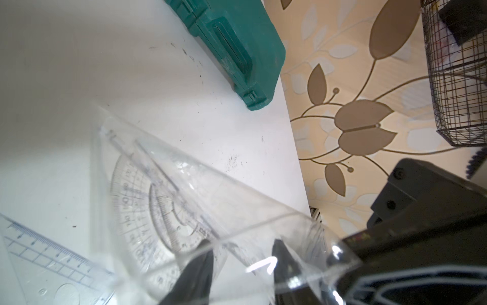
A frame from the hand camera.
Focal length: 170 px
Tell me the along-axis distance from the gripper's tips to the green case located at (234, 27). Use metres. 0.281 metres.
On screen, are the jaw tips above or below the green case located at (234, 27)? Below.
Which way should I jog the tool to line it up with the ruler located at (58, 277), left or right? Left.
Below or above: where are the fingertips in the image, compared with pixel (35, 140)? Below.
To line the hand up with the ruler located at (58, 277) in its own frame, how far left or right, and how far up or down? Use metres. Left: 0.163 metres; down: 0.072 metres.
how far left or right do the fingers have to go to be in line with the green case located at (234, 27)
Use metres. Left: 0.014 metres.
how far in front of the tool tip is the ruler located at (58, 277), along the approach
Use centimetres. 2.4 centimetres.
